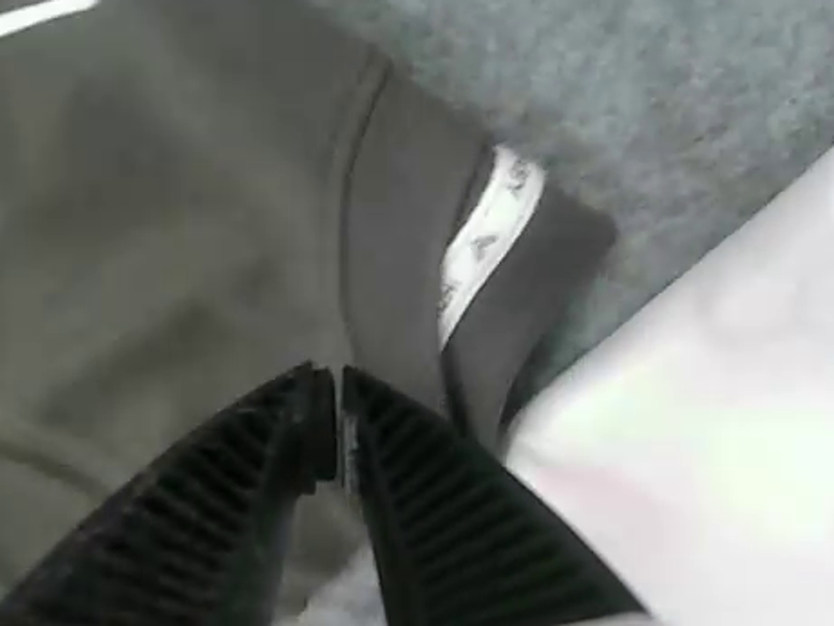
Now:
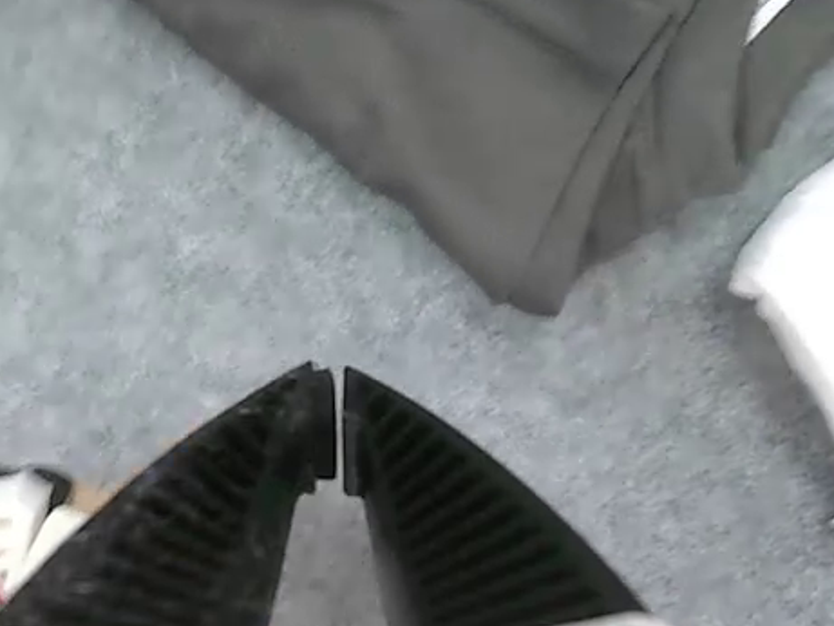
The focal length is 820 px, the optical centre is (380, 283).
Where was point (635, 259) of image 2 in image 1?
hidden
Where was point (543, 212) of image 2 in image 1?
hidden
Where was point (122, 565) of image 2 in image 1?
on the gripper
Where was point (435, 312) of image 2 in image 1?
hidden
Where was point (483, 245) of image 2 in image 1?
hidden
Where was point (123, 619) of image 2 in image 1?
on the gripper
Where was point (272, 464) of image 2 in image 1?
on the gripper
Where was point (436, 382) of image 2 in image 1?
hidden
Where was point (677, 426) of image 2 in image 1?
hidden
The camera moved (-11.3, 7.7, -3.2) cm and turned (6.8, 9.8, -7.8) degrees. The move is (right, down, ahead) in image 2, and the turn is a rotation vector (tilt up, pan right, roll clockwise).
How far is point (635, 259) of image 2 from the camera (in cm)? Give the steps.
In image 1: hidden, so can't triangulate
Estimated depth ≈ 22.6 cm
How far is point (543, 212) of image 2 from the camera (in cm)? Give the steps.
In image 1: hidden, so can't triangulate
Estimated depth ≈ 21.9 cm
